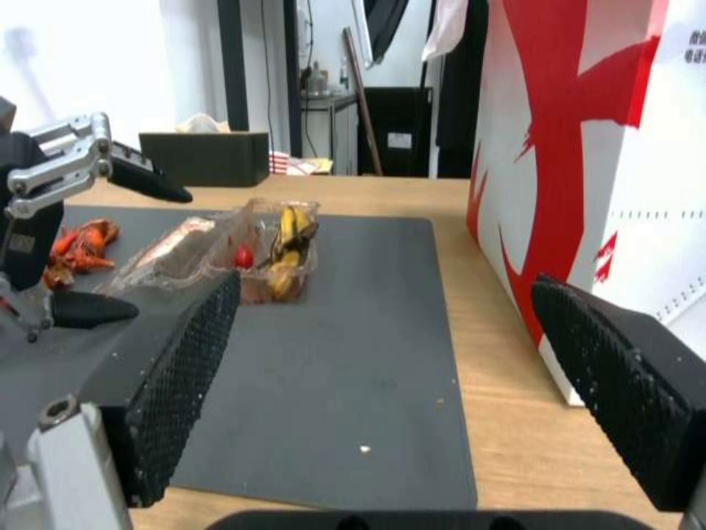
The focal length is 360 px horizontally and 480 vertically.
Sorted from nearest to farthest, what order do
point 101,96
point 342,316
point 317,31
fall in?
1. point 342,316
2. point 101,96
3. point 317,31

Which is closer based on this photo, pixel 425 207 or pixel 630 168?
pixel 630 168

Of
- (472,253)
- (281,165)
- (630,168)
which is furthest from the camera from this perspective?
(281,165)

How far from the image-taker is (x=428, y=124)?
8.261 ft

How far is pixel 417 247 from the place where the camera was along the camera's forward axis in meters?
0.447

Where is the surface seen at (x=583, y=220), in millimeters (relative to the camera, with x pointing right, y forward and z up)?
(133, 206, 20)

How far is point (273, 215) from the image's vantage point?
0.502m

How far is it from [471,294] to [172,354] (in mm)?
311

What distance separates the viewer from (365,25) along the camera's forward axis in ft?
3.737

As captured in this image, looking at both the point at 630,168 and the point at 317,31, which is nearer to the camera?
the point at 630,168

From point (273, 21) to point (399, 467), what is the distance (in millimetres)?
1312

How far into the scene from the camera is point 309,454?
0.201 meters

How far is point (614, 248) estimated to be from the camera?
19.1 centimetres

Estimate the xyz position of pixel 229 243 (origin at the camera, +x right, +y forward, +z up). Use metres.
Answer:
(-0.135, 0.385, 0.018)

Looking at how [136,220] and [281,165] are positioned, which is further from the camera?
[281,165]

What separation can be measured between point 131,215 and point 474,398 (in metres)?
0.549

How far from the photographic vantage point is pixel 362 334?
0.972ft

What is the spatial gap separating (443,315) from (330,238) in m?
0.201

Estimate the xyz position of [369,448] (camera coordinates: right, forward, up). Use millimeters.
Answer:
(9, 204, -79)

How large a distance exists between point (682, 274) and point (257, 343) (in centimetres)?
27.8

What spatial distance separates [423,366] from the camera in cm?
26.3

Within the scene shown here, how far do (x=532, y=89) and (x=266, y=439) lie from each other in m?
0.250

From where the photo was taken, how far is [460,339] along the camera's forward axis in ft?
0.954
